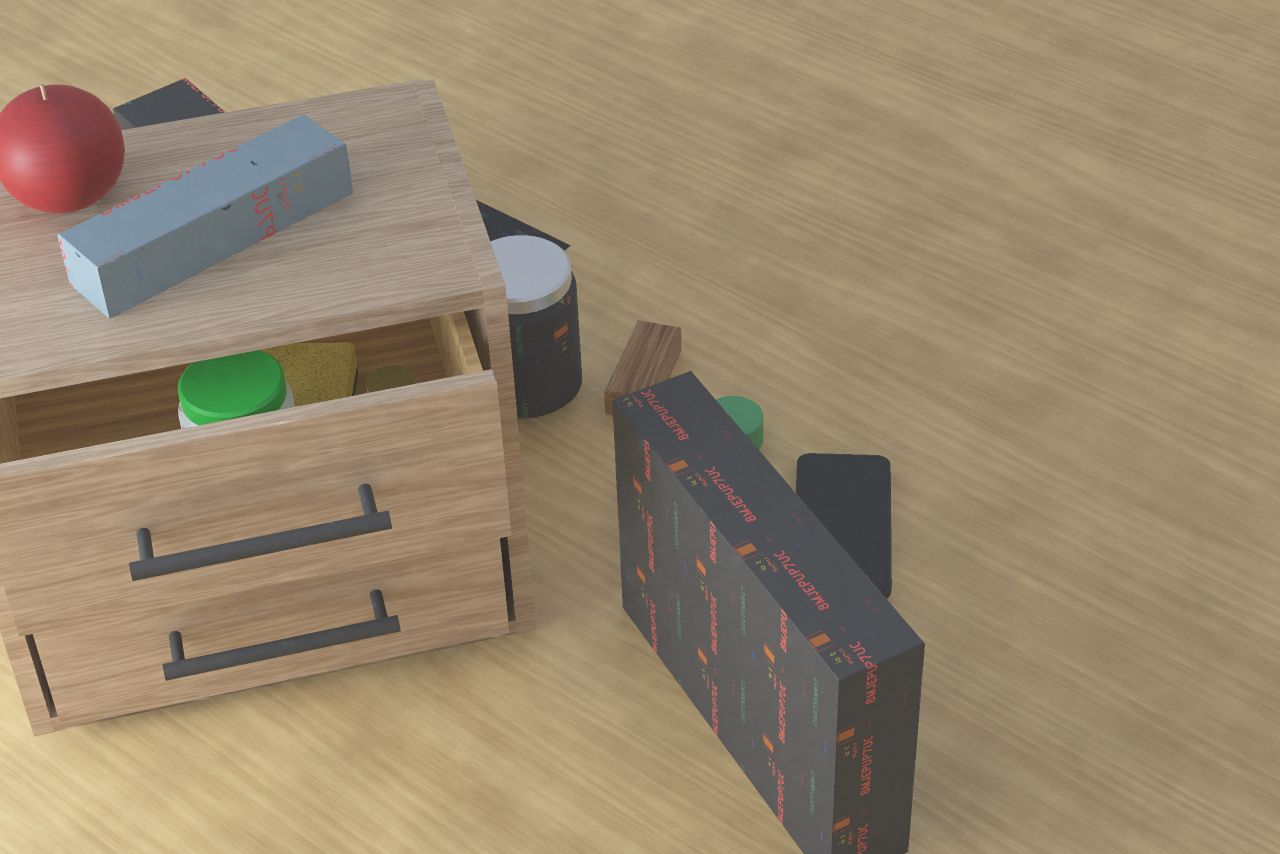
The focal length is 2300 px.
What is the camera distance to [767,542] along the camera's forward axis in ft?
4.469

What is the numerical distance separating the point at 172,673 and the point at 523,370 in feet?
1.243

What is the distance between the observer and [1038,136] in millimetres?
1984

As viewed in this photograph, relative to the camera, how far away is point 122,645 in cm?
147.2

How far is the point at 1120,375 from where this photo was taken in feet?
5.753

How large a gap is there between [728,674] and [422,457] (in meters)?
0.244

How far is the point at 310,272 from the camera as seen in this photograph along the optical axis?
1389mm

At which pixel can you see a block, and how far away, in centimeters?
[644,360], 174.4 centimeters

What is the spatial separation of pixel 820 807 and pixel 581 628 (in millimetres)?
266

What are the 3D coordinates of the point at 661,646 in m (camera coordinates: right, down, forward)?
(0.014, 0.147, 1.543)

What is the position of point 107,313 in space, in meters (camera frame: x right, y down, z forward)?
(-0.314, -0.067, 1.359)

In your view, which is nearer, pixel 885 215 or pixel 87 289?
pixel 87 289

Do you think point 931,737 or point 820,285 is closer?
point 931,737

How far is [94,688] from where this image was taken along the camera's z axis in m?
1.491

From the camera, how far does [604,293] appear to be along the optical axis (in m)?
1.844

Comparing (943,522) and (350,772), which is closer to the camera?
(350,772)

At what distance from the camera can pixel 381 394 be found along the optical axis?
132.8 cm

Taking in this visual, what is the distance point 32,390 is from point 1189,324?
90.8 centimetres
